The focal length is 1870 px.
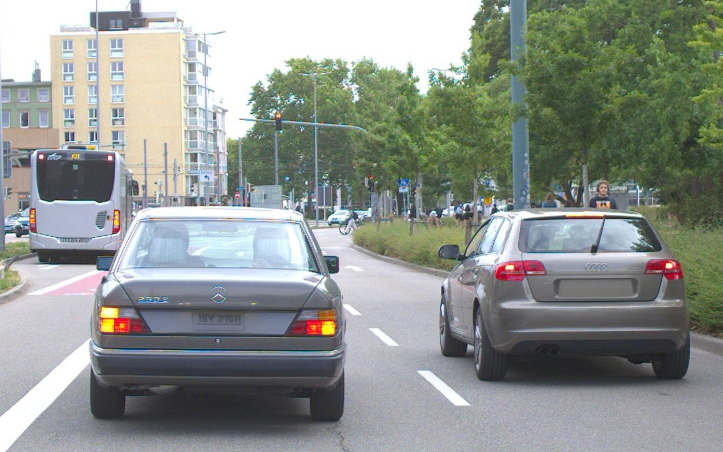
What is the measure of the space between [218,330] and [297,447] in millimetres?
842

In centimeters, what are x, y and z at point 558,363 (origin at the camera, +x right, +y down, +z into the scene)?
(158, 110, 1516)

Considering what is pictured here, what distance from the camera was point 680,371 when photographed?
1558 centimetres

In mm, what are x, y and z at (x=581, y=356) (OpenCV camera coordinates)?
(1723, 1017, 14700)

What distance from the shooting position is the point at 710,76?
210 ft

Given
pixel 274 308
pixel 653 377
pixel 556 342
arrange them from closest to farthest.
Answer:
pixel 274 308 < pixel 556 342 < pixel 653 377

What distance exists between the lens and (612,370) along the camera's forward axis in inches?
656

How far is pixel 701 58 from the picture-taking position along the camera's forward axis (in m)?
66.3

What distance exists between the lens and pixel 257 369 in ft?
36.6

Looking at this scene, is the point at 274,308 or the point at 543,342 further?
the point at 543,342

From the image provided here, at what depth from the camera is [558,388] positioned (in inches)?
595

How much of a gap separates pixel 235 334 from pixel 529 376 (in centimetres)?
456

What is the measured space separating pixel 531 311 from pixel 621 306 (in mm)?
689

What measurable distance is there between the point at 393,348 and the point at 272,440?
304 inches

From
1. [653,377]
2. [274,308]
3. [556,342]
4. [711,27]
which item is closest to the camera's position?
[274,308]

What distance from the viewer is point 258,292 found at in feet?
36.8

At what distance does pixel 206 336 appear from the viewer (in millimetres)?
11243

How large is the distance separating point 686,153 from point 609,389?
167 feet

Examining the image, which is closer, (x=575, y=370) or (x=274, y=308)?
(x=274, y=308)

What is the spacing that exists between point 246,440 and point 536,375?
17.0 feet

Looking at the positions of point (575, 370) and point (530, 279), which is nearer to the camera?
point (530, 279)

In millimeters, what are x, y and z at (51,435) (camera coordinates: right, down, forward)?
(-1946, 1304, 11714)

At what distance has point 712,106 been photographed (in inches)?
2569
